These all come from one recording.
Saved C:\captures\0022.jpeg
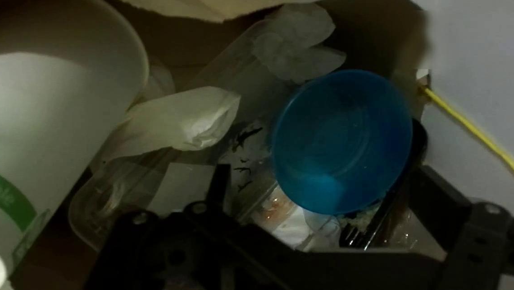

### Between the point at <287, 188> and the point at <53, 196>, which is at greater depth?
point at <287, 188>

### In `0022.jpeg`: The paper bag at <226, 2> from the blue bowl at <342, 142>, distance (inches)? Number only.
7.3

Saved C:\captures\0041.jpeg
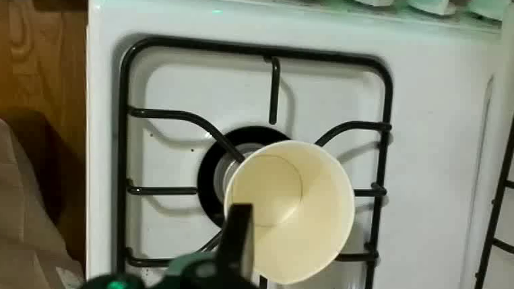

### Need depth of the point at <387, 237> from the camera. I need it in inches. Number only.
18.3

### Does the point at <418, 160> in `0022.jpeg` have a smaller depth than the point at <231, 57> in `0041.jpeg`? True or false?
True.

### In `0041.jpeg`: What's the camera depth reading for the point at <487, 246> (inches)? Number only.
18.5

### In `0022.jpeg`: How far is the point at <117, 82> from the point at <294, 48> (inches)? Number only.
6.1

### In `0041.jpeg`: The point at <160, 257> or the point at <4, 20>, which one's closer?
point at <160, 257>

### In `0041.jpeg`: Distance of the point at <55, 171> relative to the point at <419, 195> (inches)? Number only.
40.6

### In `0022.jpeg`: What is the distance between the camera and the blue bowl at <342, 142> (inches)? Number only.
12.3

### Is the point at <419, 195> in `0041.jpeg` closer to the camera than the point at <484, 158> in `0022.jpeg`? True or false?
False.

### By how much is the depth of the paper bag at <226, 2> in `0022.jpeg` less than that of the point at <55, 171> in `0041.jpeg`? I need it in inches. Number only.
42.7

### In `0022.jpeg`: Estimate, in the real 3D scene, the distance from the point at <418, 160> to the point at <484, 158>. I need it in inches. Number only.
2.6

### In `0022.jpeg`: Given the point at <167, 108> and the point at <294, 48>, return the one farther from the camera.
point at <294, 48>

